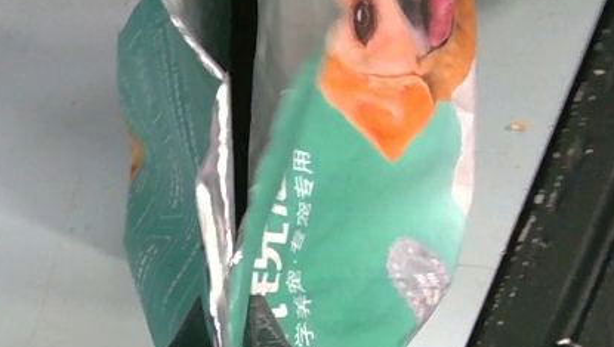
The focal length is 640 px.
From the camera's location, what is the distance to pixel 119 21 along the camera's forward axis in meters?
0.485

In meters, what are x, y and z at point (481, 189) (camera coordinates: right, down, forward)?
(0.122, 0.013, 0.464)

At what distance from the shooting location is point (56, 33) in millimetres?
486

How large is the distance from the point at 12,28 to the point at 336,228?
407 millimetres

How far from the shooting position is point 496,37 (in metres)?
0.474

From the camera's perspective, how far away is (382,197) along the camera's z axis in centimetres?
20.6

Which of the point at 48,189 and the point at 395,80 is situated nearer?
the point at 395,80

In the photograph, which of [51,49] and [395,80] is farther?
[51,49]

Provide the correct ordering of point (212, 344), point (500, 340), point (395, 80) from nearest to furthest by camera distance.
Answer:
1. point (212, 344)
2. point (395, 80)
3. point (500, 340)

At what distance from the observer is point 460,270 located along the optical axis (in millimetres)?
459

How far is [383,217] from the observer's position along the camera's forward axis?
207mm

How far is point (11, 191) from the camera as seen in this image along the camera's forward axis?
0.477 meters

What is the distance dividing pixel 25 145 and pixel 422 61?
36.1 cm

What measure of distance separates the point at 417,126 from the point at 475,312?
27.3 cm

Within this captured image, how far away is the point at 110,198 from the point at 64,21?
14.3 centimetres

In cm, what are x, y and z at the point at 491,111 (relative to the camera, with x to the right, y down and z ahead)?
(12.9, -4.3, 46.9)

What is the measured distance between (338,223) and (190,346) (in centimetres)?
8.9

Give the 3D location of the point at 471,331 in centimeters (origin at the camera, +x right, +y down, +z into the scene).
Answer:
(11.5, 11.3, 45.6)

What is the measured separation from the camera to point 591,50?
0.471 metres

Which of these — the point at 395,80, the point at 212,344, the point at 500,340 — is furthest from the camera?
the point at 500,340

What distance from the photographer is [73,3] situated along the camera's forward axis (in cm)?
48.7

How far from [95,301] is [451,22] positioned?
34.4 cm

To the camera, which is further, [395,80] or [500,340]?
[500,340]
